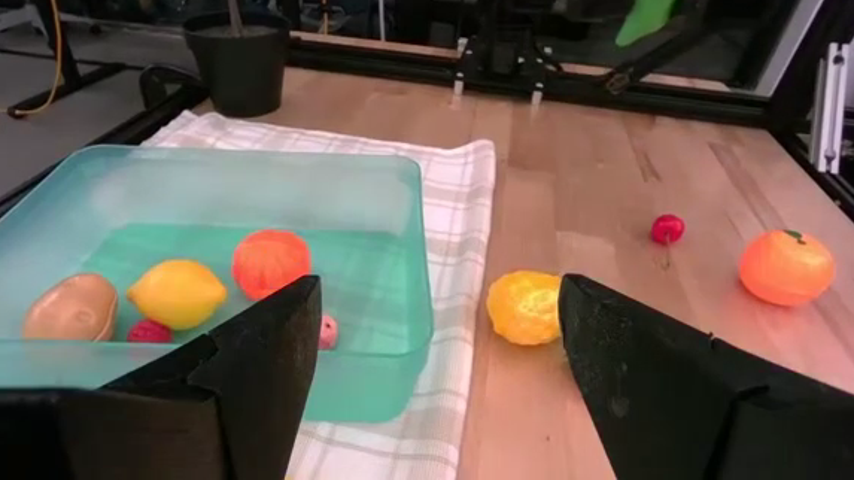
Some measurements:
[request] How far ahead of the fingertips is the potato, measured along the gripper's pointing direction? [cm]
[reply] 13.1 centimetres along the approach axis.
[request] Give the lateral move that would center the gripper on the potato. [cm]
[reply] About 18.7 centimetres left.
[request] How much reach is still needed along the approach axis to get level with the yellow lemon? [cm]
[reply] The yellow lemon: 15.2 centimetres.
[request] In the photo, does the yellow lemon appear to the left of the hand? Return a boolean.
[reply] true
